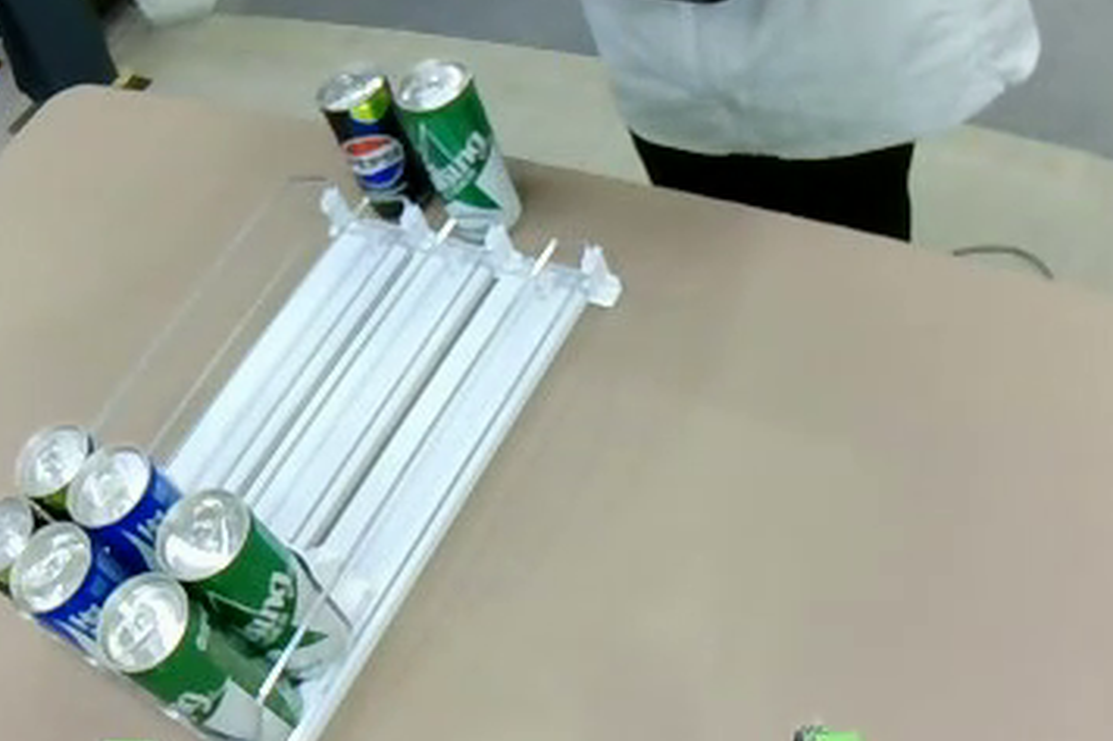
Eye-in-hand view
true width of the green can at (214, 545) - 0.050 m
